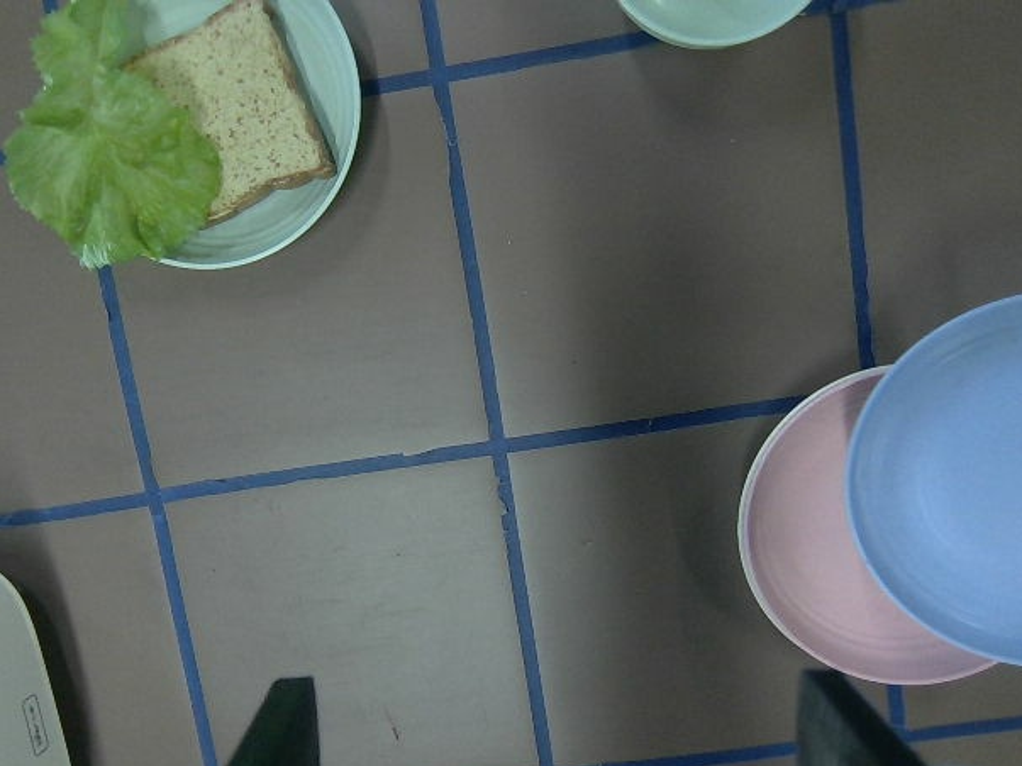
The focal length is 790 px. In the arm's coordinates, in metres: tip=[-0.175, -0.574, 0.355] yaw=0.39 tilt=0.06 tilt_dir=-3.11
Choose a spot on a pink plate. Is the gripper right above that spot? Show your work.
Pink plate: pixel (812, 583)
Where the gripper would land: (546, 445)
Offset right in the picture ≈ 0.173 m
Offset up in the picture ≈ -0.093 m
Picture right, in the arm's axes = (cos(yaw), sin(yaw)) = (cos(0.39), sin(0.39)) = (0.925, 0.380)
Picture up, in the arm's axes = (-sin(yaw), cos(yaw)) = (-0.380, 0.925)
Move = offset right · picture right + offset up · picture up = 0.173 · (0.925, 0.380) + (-0.093) · (-0.380, 0.925) = (0.195, -0.020) m
Goal = tip + move = (-0.175, -0.574) + (0.195, -0.020) = (0.020, -0.594) m
Length of the move = √(0.195² + (-0.020)²) = 0.196 m
Lined up (within 0.02 m)? 0.196 ≥ 0.02, so no
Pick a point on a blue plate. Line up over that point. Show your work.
Blue plate: pixel (936, 487)
Where the gripper would land: (546, 445)
Offset right in the picture ≈ 0.248 m
Offset up in the picture ≈ -0.030 m
Picture right, in the arm's axes = (cos(yaw), sin(yaw)) = (cos(0.39), sin(0.39)) = (0.925, 0.380)
Picture up, in the arm's axes = (-sin(yaw), cos(yaw)) = (-0.380, 0.925)
Move = offset right · picture right + offset up · picture up = 0.248 · (0.925, 0.380) + (-0.030) · (-0.380, 0.925) = (0.241, 0.066) m
Goal = tip + move = (-0.175, -0.574) + (0.241, 0.066) = (0.066, -0.508) m
Length of the move = √(0.241² + 0.066²) = 0.250 m
Lined up already (within 0.02 m)? 0.250 ≥ 0.02, so no
